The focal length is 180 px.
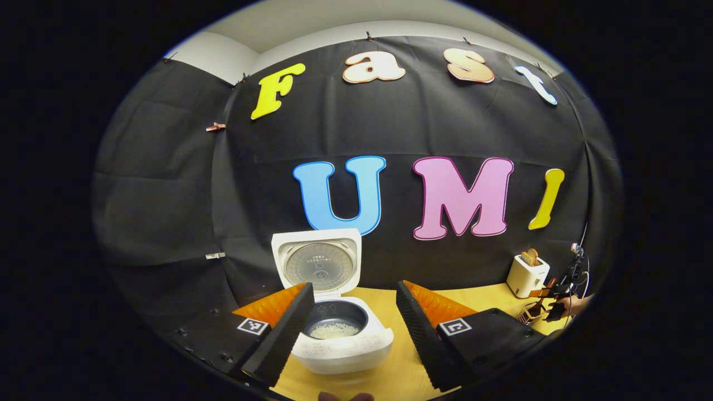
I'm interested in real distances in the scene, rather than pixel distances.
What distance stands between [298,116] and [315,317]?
0.820 metres

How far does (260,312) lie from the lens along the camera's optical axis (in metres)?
0.082

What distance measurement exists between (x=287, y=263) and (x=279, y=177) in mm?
406

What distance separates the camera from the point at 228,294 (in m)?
0.638

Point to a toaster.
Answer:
(527,274)

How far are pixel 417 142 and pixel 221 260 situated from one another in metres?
1.029

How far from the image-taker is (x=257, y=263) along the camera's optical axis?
2.568 feet

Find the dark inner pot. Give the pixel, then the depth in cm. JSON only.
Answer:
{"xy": [340, 314], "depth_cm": 48.4}

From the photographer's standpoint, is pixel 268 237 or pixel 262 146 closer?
pixel 262 146

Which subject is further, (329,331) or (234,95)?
(234,95)

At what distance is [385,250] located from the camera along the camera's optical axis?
0.641 metres

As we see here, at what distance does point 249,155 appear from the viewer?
68.8cm

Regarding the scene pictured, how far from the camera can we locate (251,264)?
0.767m

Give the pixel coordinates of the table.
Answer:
(401,367)

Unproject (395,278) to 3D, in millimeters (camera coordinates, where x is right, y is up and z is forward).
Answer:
(161, -341, 673)

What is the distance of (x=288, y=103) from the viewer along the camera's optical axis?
592 mm

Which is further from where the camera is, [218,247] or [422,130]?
[218,247]

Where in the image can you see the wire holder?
(526, 316)

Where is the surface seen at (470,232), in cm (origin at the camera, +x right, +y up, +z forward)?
(40.5, -10.5, 53.2)

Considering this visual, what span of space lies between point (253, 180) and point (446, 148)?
79.2cm

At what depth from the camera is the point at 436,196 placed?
1.728 ft
